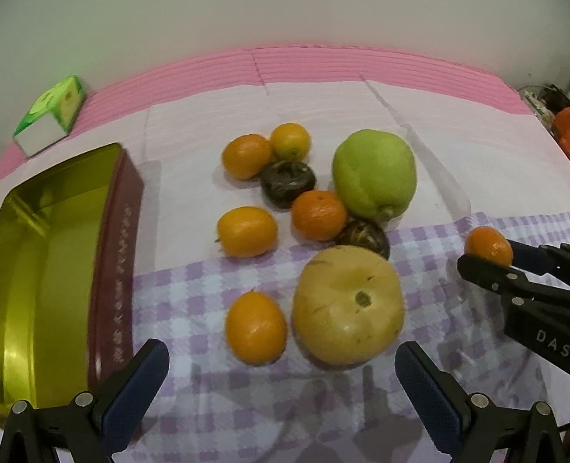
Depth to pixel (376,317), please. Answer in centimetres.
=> 12.6 cm
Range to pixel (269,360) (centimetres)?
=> 13.9 cm
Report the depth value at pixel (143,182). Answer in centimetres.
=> 22.9 cm
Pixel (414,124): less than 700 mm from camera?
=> yes
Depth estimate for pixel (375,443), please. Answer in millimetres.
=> 122 mm
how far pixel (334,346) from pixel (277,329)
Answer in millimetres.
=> 34 mm
